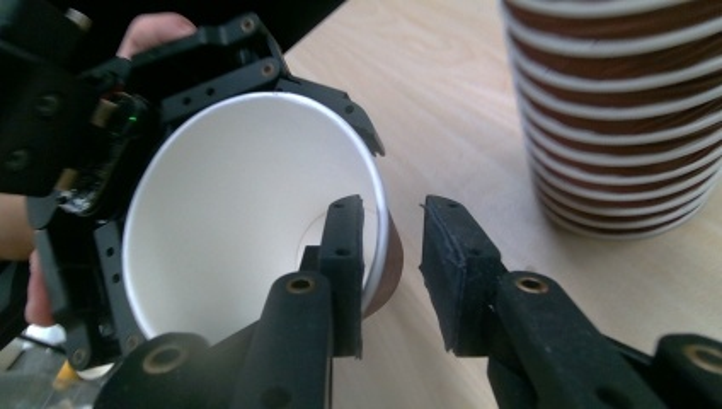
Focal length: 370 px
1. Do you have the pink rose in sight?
No
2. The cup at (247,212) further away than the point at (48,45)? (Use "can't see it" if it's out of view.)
Yes
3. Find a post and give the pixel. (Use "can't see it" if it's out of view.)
can't see it
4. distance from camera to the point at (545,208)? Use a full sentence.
Seen from the camera, the point at (545,208) lies at a depth of 8.7 inches.
